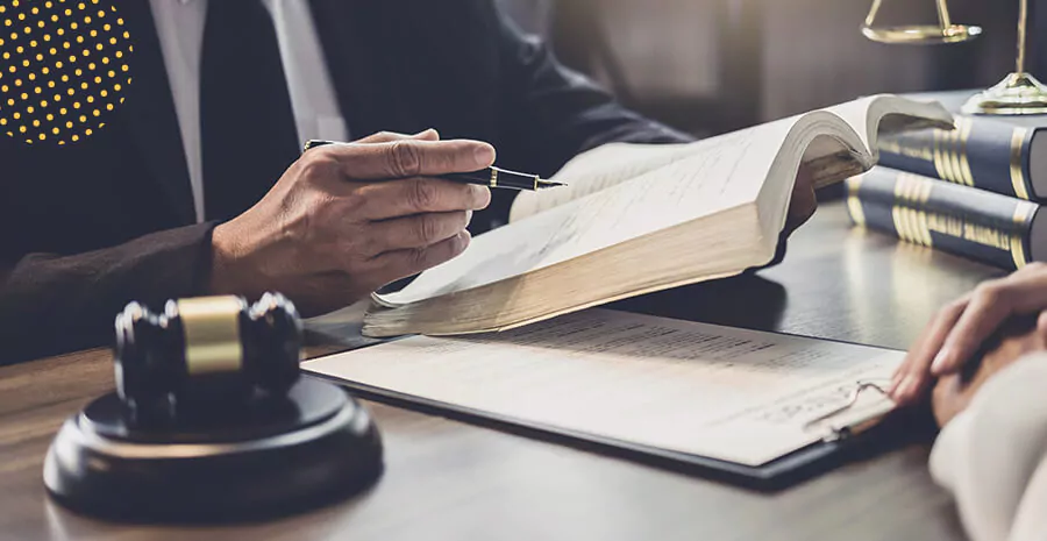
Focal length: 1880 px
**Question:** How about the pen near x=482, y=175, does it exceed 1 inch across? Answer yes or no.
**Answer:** no

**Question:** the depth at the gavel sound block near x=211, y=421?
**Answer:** I'd estimate 29.8 inches.

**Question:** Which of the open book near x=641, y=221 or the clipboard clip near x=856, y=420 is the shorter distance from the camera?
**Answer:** the clipboard clip

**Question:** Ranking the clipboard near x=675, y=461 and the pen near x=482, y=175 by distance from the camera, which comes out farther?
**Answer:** The pen is deeper.

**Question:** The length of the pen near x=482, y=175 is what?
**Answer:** Somewhere around 5.8 inches.

